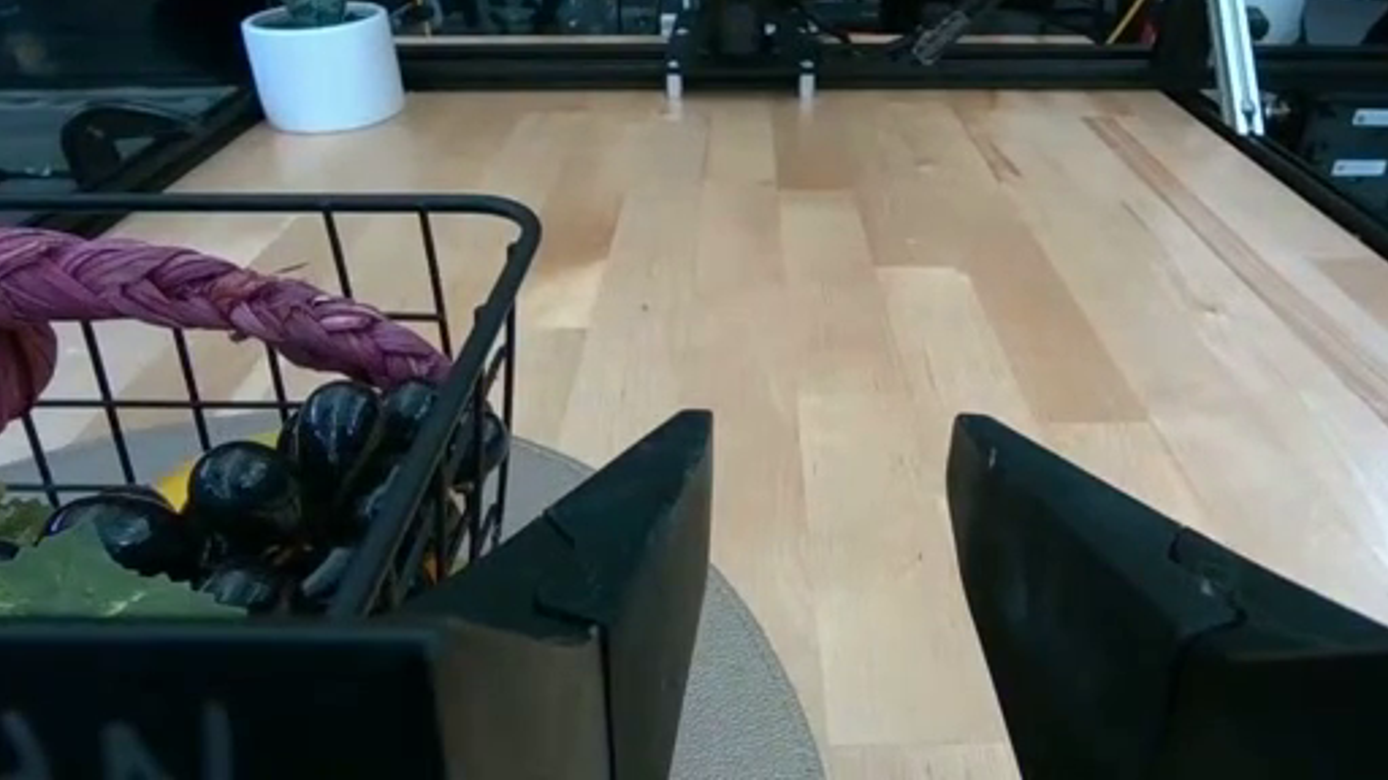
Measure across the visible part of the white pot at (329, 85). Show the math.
Real span ≈ 10.7 cm
Opposite edges: (255, 80), (393, 52)
Span in pixels = √((393 - 255)² + (80 - 52)²) = 141 px
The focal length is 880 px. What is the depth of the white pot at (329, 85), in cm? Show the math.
Distance = focal length · real span / span in pixels = 880 · 10.7 / 141 = 66.8 cm
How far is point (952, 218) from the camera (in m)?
0.558
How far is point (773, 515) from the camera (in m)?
0.323
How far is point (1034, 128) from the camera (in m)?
0.716
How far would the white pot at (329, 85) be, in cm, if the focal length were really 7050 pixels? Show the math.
Distance = focal length · real span / span in pixels = 7050 · 10.7 / 141 = 535.0 cm
